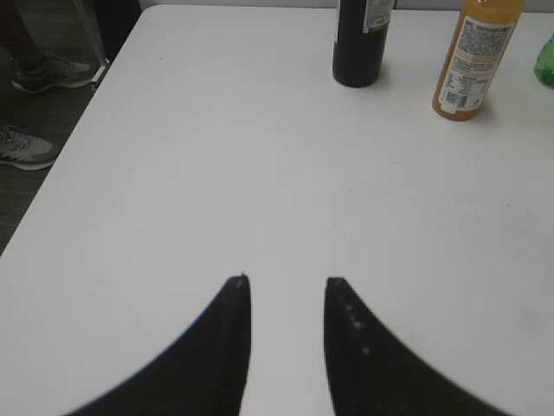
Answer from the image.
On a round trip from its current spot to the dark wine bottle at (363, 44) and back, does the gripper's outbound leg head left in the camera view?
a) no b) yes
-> a) no
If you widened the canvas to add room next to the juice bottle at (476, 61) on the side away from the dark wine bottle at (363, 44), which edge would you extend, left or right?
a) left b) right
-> b) right
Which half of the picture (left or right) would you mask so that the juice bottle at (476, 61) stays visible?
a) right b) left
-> b) left
